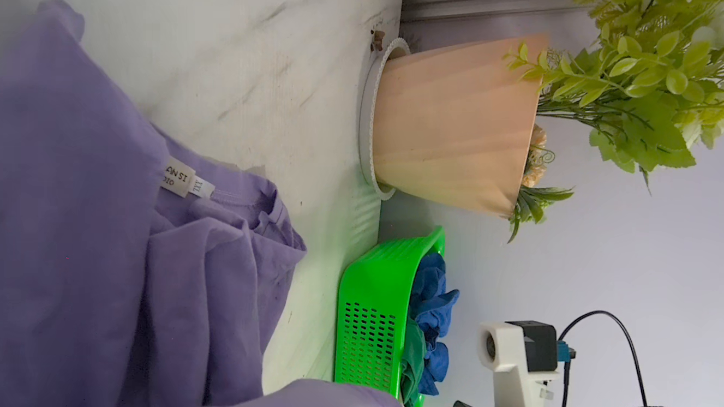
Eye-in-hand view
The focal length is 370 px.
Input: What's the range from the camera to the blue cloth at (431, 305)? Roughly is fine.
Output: 51 cm
